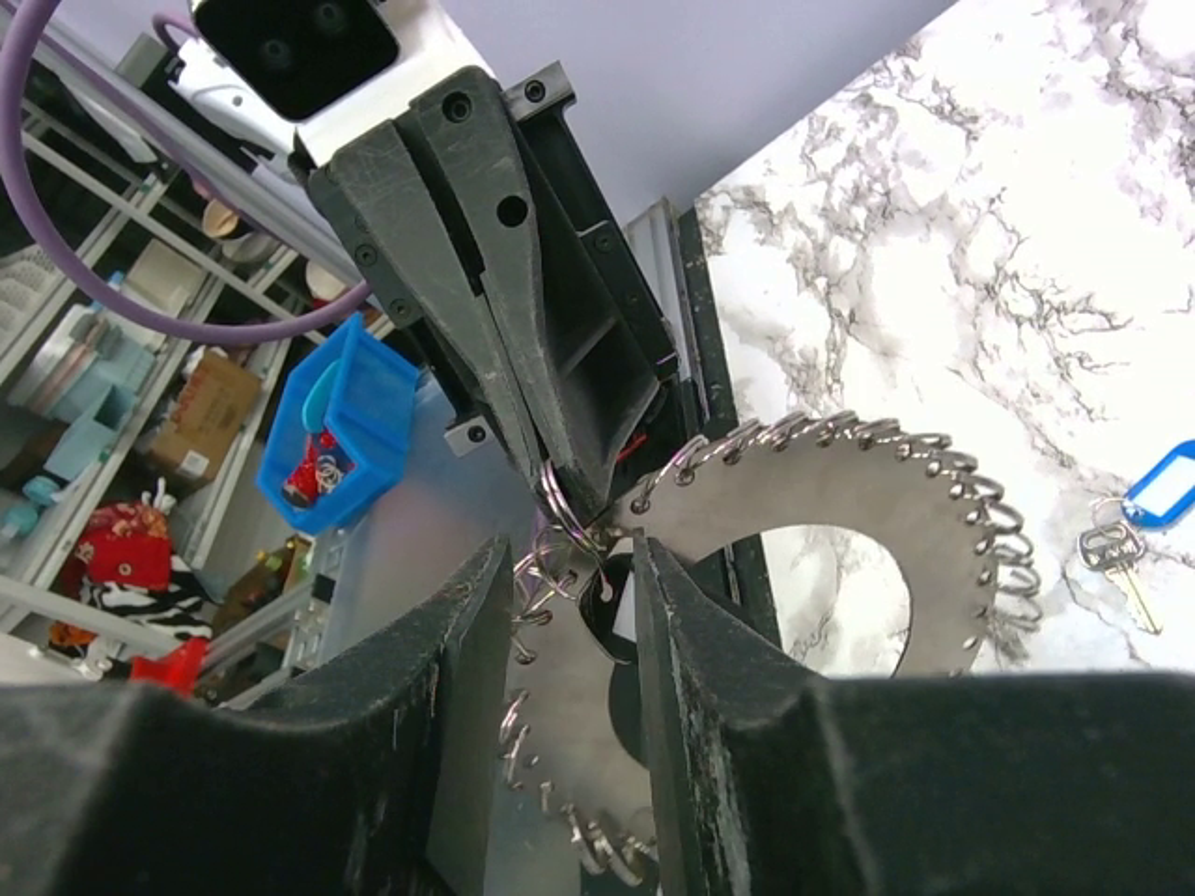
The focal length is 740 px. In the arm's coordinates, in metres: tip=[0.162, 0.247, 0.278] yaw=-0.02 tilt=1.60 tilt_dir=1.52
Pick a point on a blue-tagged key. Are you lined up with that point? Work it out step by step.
Blue-tagged key: pixel (1160, 499)
Spot straight below the gripper: (999, 832)
Gap right in the image ~ 0.114 m
Gap up in the image ~ 0.113 m
Image right, in the arm's axes = (cos(yaw), sin(yaw)) = (cos(-0.02), sin(-0.02)) = (1.000, -0.020)
Image up, in the arm's axes = (-sin(yaw), cos(yaw)) = (0.020, 1.000)
Move = gap right * image right + gap up * image up = 0.114 * (1.000, -0.020) + 0.113 * (0.020, 1.000) = (0.116, 0.111) m
New position = tip + move = (0.162, 0.247) + (0.116, 0.111) = (0.278, 0.358) m
Length of the move = sqrt(0.116**2 + 0.111**2) = 0.161 m
Lined up (within 0.02 m)? 0.161 >= 0.02, so no
